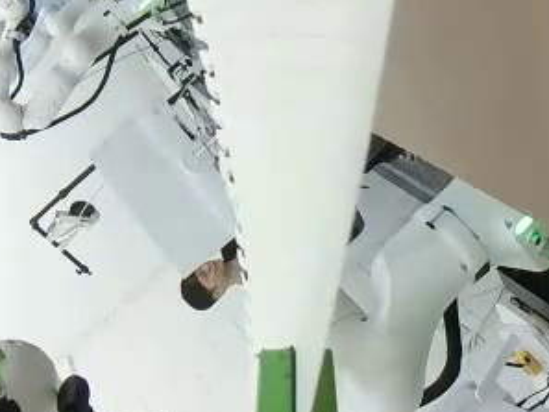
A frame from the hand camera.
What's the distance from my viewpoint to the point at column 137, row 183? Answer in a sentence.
The point at column 137, row 183 has a depth from the camera of 2.44 m.
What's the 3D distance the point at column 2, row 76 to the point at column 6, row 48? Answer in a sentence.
The point at column 2, row 76 and the point at column 6, row 48 are 0.09 m apart.
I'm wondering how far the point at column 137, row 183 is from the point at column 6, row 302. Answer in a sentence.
The vector from the point at column 6, row 302 to the point at column 137, row 183 has a length of 1.36 m.
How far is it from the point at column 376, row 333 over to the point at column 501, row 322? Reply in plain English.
Straight-line distance, the point at column 376, row 333 to the point at column 501, row 322: 0.57 m.
